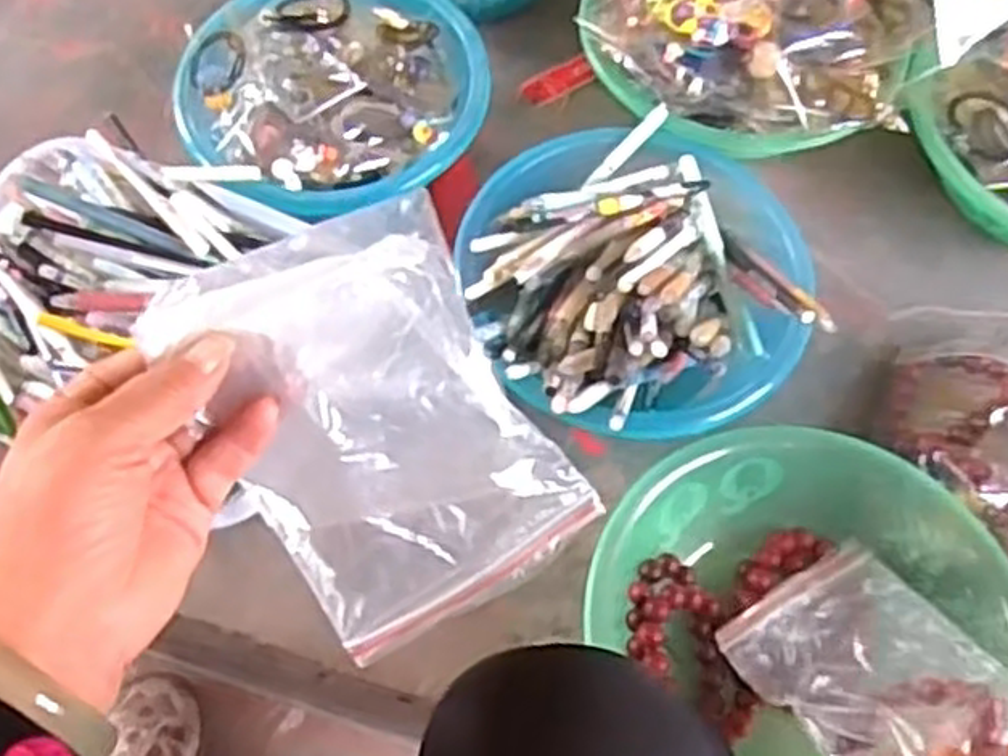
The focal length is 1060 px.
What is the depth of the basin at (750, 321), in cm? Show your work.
Opposite edges: (456, 269), (816, 269)
Actual size: about 23.1 cm
Size in pixels = 816 - 456 = 360 px
Depth = focal length * actual size / size in pixels = 1060 * 23.1 / 360 = 68.0 cm
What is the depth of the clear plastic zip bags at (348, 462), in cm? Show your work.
Opposite edges: (271, 243), (478, 605)
Actual size: about 15.8 cm
Size in pixels = sqrt((478 - 271)^2 + (605 - 243)^2) = 417 px
Depth = focal length * actual size / size in pixels = 1060 * 15.8 / 417 = 40.2 cm
